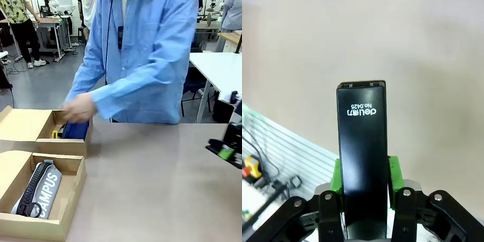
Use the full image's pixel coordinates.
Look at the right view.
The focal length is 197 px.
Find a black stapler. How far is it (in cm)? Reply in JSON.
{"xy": [362, 145], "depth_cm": 11.1}
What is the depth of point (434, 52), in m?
0.246
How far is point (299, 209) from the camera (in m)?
0.098
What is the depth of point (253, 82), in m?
0.425
